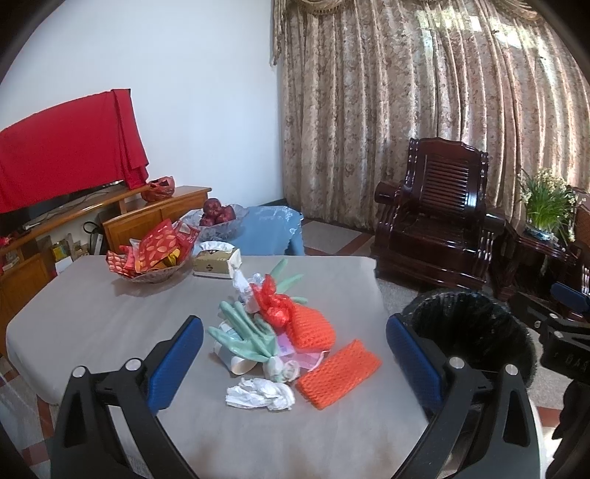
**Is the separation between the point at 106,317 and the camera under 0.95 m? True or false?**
true

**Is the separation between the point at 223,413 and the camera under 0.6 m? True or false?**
true

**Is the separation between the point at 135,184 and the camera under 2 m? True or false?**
true

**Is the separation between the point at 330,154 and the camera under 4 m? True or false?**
true

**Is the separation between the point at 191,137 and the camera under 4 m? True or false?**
true

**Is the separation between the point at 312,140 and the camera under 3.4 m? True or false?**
true

